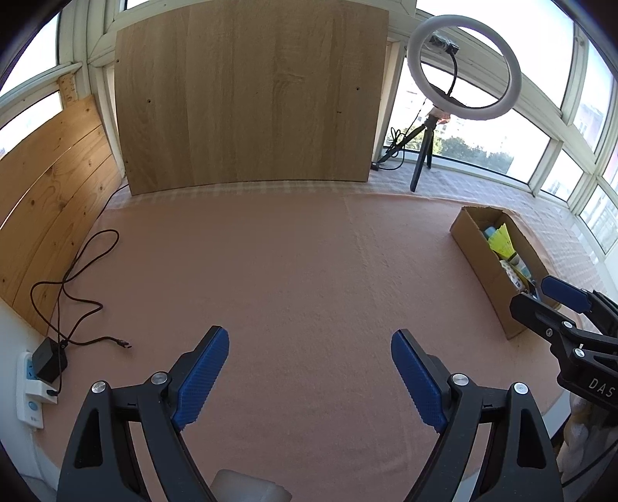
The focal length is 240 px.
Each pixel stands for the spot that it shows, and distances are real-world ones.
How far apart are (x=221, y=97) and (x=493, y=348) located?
635 millimetres

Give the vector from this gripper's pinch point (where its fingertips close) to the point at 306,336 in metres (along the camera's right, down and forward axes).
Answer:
(-0.005, 0.053, 0.146)

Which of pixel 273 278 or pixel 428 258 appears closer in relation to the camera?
pixel 273 278

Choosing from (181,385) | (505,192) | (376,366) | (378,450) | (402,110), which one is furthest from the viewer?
(505,192)

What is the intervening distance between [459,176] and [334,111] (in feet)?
1.635

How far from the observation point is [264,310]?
0.963 feet

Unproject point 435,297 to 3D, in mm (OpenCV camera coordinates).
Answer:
(191, 53, 324)

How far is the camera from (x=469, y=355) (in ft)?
0.871

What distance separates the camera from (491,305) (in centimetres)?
32.1

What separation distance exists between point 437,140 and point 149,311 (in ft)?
2.776

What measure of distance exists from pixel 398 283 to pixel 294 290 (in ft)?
0.505

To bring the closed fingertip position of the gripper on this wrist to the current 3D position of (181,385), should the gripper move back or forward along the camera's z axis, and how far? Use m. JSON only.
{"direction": "back", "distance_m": 0.065}

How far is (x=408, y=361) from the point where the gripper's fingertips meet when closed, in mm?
59

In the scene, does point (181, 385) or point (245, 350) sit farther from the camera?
point (245, 350)

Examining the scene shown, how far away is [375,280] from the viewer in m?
0.337

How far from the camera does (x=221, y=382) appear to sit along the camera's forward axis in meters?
0.230

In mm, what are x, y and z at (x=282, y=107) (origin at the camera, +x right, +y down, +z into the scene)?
(-53, -295, 377)

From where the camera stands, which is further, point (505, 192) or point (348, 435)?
point (505, 192)

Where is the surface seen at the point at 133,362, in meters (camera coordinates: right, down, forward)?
(-0.226, 0.127, 0.221)

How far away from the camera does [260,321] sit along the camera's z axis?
0.282 meters

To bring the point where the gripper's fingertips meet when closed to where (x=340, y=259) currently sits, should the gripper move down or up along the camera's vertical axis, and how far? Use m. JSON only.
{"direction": "up", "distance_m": 0.040}

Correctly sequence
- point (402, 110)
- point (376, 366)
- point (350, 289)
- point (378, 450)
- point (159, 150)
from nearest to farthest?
1. point (378, 450)
2. point (376, 366)
3. point (350, 289)
4. point (159, 150)
5. point (402, 110)

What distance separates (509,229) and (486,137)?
0.443 meters

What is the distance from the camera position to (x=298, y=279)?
0.327 metres

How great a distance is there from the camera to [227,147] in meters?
0.411

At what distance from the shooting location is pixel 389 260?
1.195 feet

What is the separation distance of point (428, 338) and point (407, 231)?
20.8 centimetres
